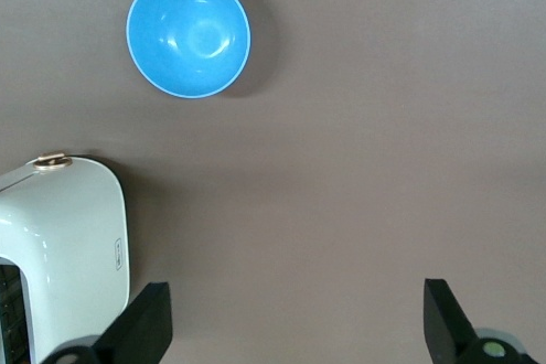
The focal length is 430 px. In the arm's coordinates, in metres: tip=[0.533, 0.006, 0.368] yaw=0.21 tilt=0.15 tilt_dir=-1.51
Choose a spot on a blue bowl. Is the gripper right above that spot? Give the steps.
Blue bowl: at (186, 22)
Going straight down, the gripper lands at: (324, 107)
Offset right in the image ≈ -0.159 m
Offset up in the image ≈ 0.107 m
Image right, in the arm's axes = (cos(yaw), sin(yaw)) = (cos(0.21), sin(0.21)) = (0.978, 0.208)
Image up, in the arm's axes = (-sin(yaw), cos(yaw)) = (-0.208, 0.978)
Move = offset right × image right + offset up × image up = -0.159 × (0.978, 0.208) + 0.107 × (-0.208, 0.978) = (-0.178, 0.072) m
Target = tip + move = (0.533, 0.006) + (-0.178, 0.072) = (0.355, 0.078) m
Length of the move = √((-0.178)² + 0.072²) = 0.192 m
Lined up (within 0.02 m)? 0.192 ≥ 0.02, so no
